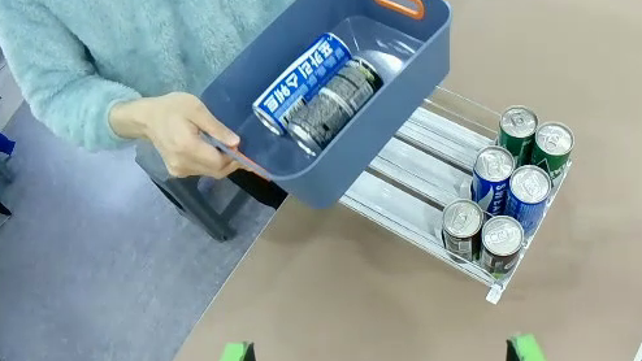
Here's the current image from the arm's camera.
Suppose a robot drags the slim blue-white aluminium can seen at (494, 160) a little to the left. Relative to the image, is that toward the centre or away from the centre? Toward the centre
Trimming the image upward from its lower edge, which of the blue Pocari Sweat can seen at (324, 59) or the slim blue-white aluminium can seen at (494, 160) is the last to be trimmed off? The blue Pocari Sweat can
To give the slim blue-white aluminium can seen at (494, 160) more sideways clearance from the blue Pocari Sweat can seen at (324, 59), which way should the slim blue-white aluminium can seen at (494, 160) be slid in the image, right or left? Right
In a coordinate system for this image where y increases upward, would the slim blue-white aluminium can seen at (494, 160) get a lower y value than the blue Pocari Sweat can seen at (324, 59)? Yes
